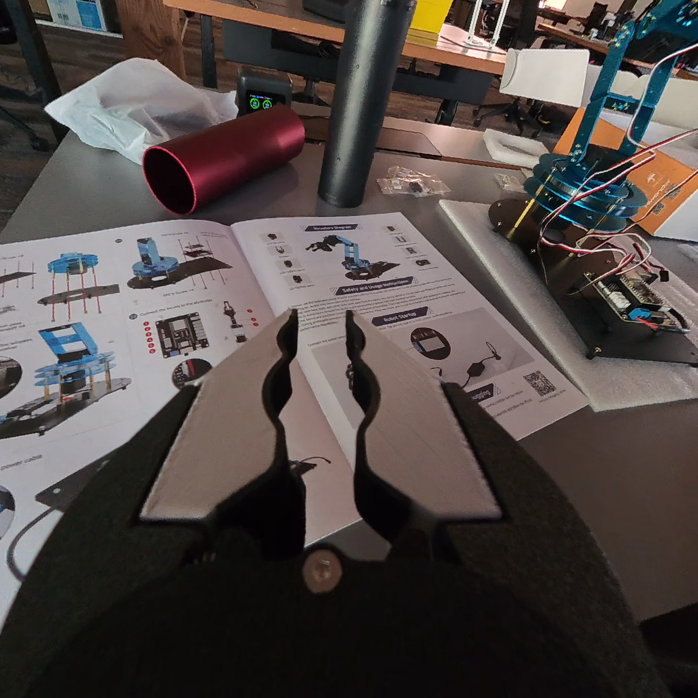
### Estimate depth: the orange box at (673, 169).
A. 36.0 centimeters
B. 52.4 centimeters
B

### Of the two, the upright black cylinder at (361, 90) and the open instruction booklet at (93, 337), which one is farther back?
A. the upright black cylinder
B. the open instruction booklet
A

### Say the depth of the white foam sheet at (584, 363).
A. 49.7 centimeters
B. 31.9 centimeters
B

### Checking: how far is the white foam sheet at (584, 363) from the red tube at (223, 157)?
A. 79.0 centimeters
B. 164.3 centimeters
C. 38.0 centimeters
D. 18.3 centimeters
C

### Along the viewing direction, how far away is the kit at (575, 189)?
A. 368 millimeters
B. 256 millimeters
A

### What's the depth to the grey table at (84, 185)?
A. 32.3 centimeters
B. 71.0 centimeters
A

